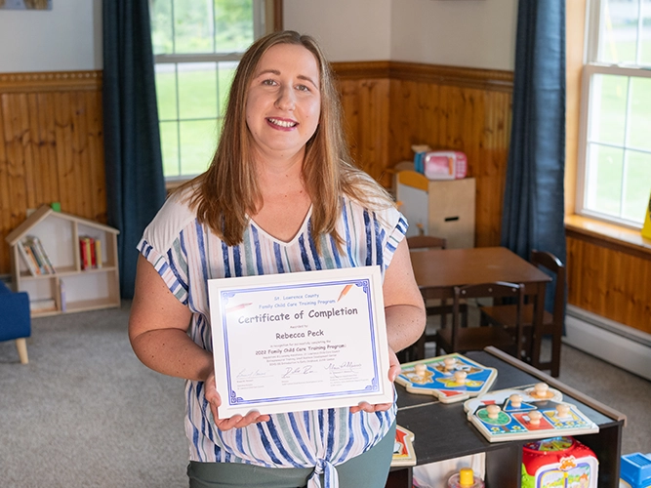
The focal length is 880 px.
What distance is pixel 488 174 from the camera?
5.70 meters

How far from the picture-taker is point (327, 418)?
1.67 m

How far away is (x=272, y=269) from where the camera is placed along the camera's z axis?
1.69 metres

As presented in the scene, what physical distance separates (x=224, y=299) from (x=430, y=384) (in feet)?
4.55

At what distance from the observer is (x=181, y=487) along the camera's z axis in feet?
11.8

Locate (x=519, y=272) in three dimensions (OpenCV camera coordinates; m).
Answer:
(0.98, 0.14, 4.41)

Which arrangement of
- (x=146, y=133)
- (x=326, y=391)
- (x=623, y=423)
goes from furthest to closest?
(x=146, y=133) > (x=623, y=423) > (x=326, y=391)

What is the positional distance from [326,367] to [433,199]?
4119 mm

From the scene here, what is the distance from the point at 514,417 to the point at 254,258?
1227mm

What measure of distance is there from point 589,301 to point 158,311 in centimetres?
387

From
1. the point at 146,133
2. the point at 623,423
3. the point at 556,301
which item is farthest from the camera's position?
the point at 146,133

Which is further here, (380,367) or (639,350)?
(639,350)

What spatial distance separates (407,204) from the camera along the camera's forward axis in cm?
596

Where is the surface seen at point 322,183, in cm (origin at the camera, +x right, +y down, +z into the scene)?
(-1, -12, 170)

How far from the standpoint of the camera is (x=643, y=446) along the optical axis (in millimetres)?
3799

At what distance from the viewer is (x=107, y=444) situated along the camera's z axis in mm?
3990

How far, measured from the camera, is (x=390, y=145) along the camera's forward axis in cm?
684

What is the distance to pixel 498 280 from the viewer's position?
430 cm

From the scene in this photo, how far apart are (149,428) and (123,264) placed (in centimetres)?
221

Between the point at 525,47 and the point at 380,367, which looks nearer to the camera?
the point at 380,367

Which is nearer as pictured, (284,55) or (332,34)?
(284,55)

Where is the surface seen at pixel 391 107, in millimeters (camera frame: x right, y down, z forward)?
(515, -1056, 6827)

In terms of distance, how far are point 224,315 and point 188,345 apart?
9cm
